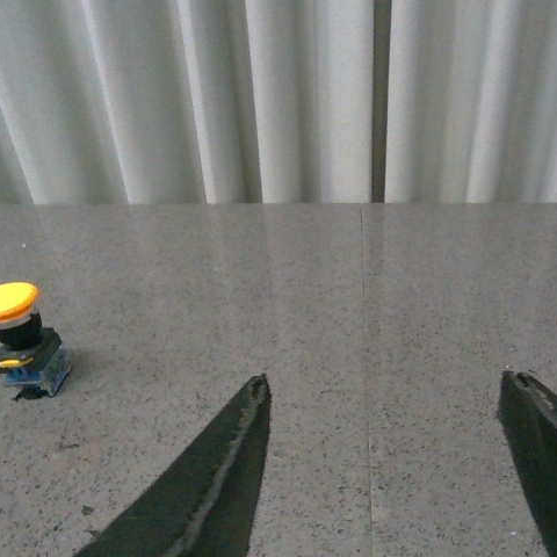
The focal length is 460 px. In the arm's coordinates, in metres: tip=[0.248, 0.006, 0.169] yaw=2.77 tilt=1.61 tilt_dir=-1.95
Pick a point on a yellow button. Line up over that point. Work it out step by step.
Yellow button: pixel (13, 339)
Where the gripper would land: below the picture
Gap right in the picture ≈ -0.220 m
Gap up in the picture ≈ 0.170 m
Picture right, in the arm's axes = (cos(yaw), sin(yaw)) = (cos(2.77), sin(2.77)) = (-0.932, 0.363)
Picture up, in the arm's axes = (-sin(yaw), cos(yaw)) = (-0.363, -0.932)
Move = gap right × picture right + gap up × picture up = -0.220 × (-0.932, 0.363) + 0.170 × (-0.363, -0.932) = (0.143, -0.238) m
Goal = tip + move = (0.248, 0.006) + (0.143, -0.238) = (0.391, -0.232) m
Distance to move = √(0.143² + (-0.238)²) = 0.278 m
Lined up already (within 0.02 m)? 0.278 ≥ 0.02, so no
